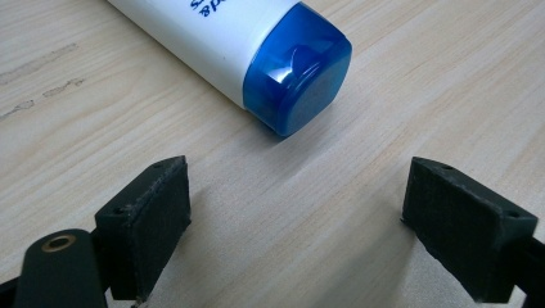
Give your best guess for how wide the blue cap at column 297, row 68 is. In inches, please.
1.7 in
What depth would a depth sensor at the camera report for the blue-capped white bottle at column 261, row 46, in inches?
3.9 in
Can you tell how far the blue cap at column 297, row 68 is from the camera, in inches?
3.8 in
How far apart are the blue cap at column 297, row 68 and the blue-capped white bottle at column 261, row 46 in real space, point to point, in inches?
0.6 in
